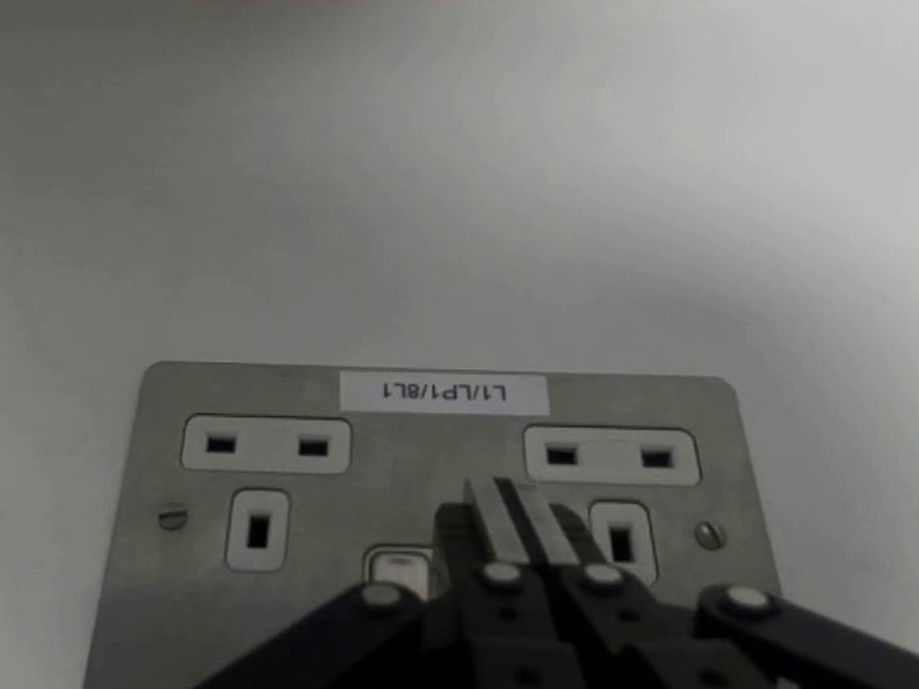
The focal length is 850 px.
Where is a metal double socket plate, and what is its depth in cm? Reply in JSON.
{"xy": [201, 605], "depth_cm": 18.3}
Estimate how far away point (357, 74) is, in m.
0.271
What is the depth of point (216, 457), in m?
0.201
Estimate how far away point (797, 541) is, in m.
0.189
